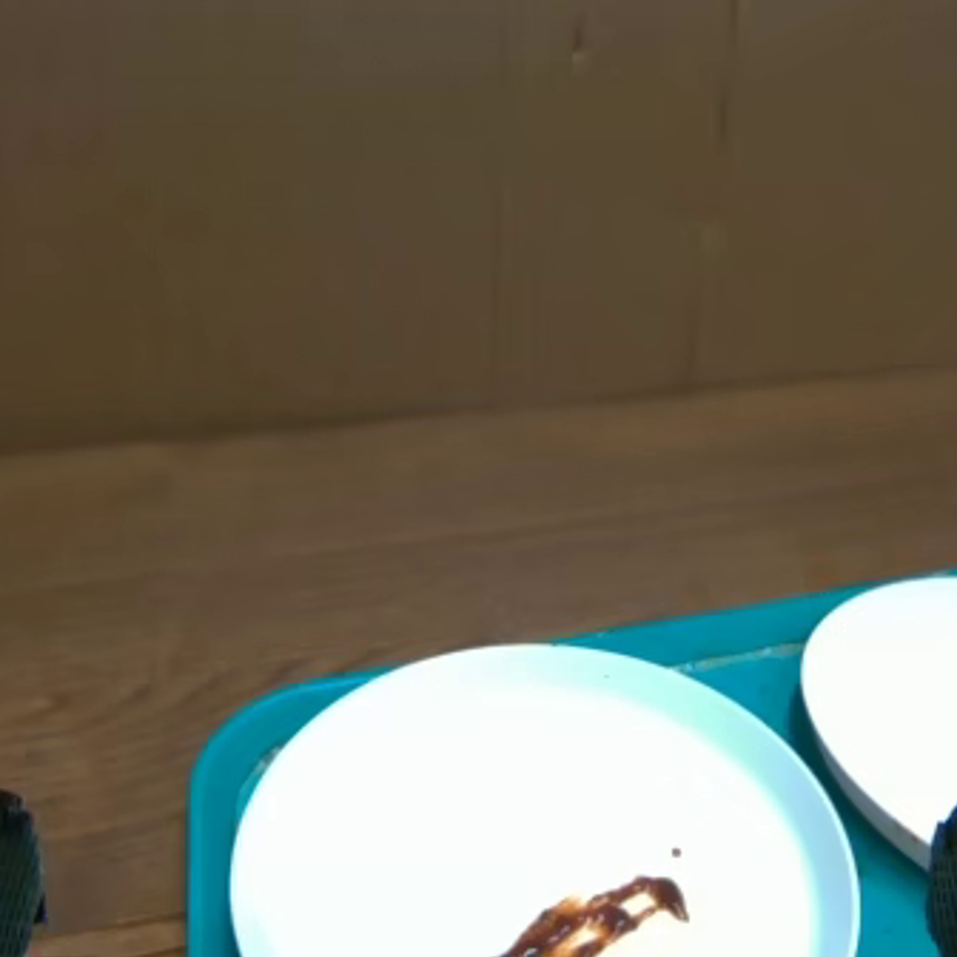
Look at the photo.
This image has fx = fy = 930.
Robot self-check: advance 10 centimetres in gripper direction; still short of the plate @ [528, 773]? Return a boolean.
true
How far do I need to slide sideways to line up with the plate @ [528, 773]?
right by 1.5 centimetres
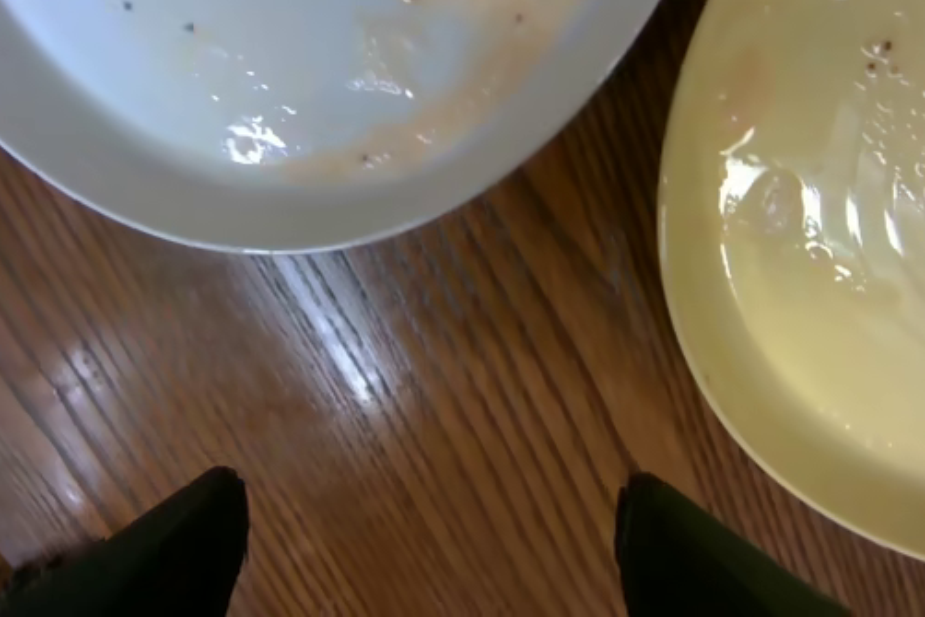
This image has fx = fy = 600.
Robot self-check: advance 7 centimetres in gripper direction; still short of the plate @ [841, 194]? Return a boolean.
false
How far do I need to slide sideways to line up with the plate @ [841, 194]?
right by 8.5 centimetres
